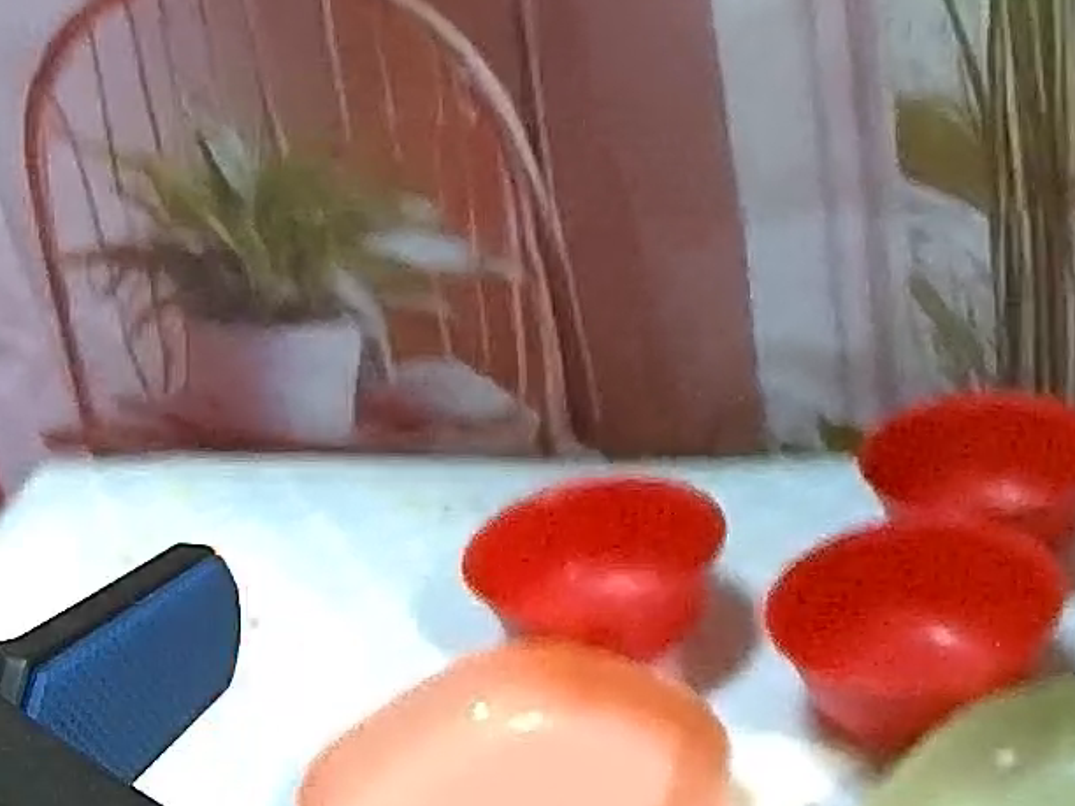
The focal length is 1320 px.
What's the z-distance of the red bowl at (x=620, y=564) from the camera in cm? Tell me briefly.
59.8cm, roughly.

